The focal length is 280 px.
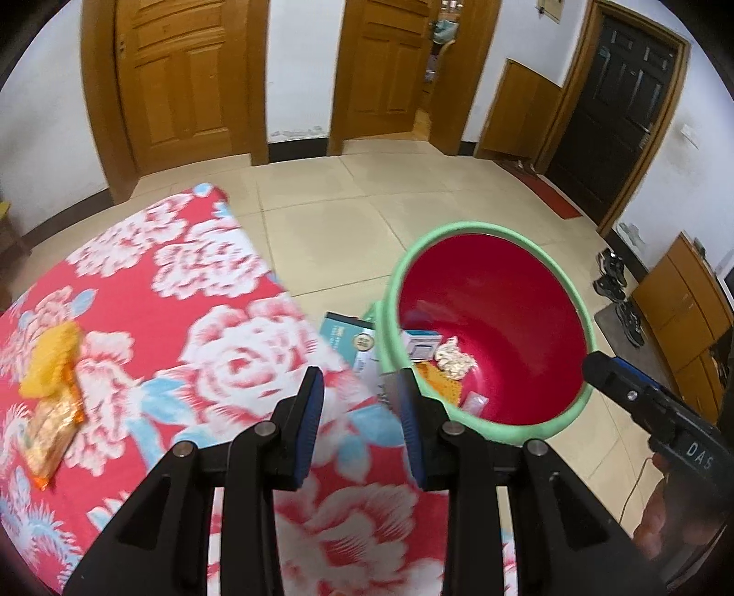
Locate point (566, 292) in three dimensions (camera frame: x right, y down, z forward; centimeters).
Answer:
(24.9, -1.3, 28.2)

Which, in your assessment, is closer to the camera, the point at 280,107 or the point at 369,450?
the point at 369,450

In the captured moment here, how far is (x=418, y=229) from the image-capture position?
1.188m

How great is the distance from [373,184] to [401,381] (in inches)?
56.04

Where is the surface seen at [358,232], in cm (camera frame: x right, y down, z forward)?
(-2.5, -28.8, 112.7)

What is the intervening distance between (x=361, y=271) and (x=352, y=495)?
897mm

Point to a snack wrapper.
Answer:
(50,431)

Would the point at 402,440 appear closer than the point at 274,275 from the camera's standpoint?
Yes

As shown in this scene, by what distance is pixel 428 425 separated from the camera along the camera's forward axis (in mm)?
82

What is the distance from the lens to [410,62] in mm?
1446

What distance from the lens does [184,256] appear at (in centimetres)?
21.9

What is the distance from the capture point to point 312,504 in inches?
4.91

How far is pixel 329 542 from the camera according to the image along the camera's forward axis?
11.2 cm

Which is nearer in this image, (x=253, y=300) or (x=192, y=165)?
(x=253, y=300)

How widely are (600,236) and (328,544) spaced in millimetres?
2468

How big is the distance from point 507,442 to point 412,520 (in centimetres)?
10.2

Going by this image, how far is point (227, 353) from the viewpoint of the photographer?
173mm

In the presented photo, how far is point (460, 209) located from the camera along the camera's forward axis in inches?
53.41

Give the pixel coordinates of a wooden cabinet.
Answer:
(678, 312)

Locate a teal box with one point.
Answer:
(348, 334)
